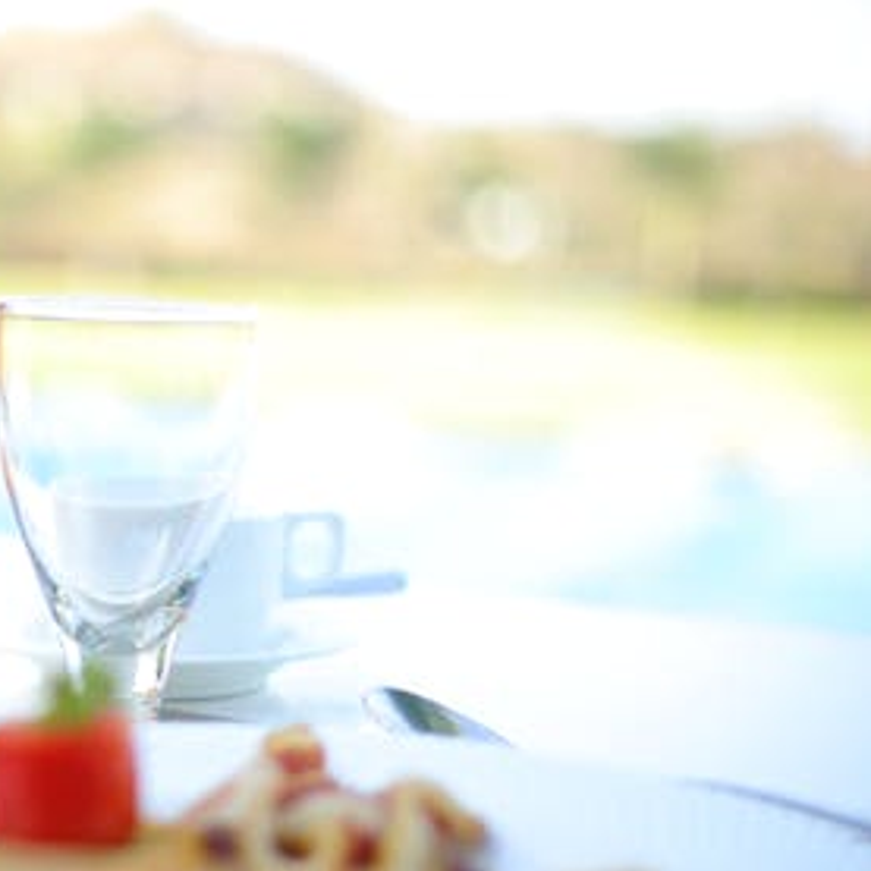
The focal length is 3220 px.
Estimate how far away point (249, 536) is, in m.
1.071
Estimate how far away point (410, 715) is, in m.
0.962
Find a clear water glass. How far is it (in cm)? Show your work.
Position in the image: (121, 463)
Edges: (121, 300), (139, 709)
Apparent size = sqrt((139 - 121)^2 + (709 - 300)^2) = 409 px
True size: about 11.8 cm
Depth = focal length * true size / apparent size = 3220 * 11.8 / 409 = 92.9 cm
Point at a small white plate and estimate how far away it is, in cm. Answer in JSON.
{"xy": [187, 668], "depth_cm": 103.2}
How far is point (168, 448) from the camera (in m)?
0.923
